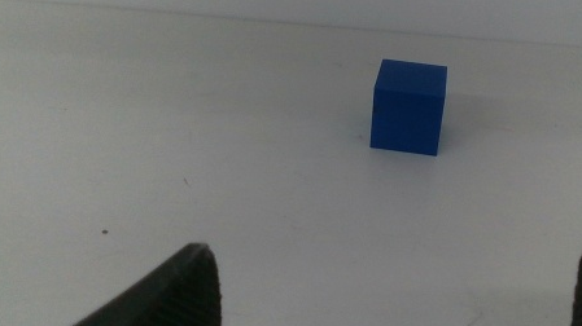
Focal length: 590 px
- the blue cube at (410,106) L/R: right
